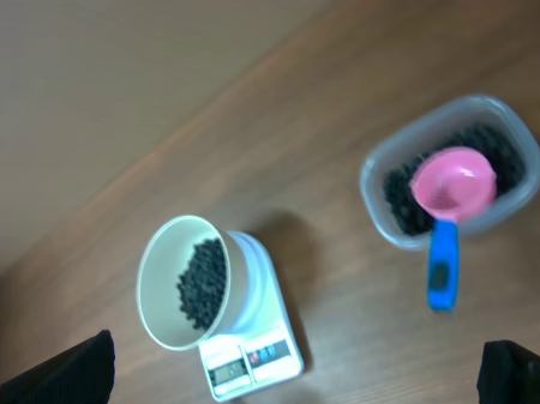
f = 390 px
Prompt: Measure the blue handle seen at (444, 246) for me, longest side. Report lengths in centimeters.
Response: Roughly 8.0 centimeters at its longest.

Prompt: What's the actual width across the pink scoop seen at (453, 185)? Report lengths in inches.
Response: I'd put it at 2.9 inches.

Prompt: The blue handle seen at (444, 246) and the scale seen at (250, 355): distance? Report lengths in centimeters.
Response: I get 30.2 centimeters.

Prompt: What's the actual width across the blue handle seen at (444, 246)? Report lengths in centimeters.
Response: Just about 2.5 centimeters.

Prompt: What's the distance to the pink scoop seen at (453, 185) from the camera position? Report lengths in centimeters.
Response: That's 39.3 centimeters.

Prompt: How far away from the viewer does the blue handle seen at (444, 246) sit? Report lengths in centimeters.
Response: 34.4 centimeters or so.

